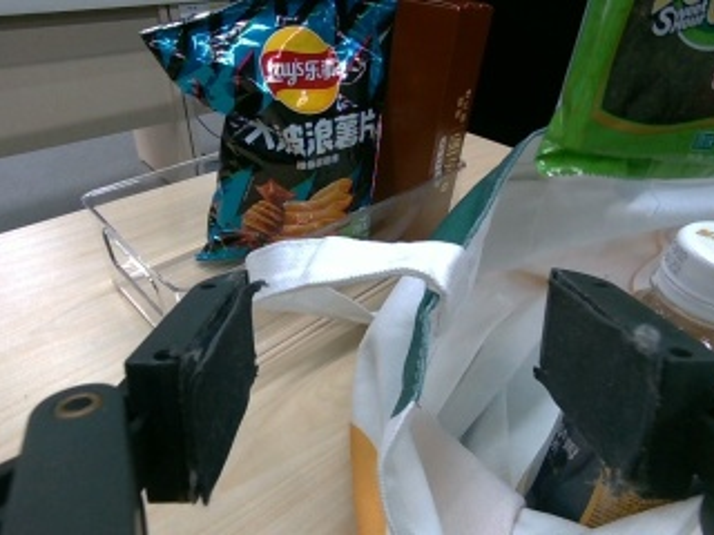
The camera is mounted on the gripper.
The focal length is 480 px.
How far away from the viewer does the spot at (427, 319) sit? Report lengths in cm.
16.2 cm

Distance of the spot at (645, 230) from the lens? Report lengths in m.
0.304 m

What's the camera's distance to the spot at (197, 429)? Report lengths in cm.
6.9 cm

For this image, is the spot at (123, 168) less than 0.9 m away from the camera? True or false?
false

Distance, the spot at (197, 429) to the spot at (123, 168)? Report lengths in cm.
230.3 cm

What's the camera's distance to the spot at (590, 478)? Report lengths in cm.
18.2 cm

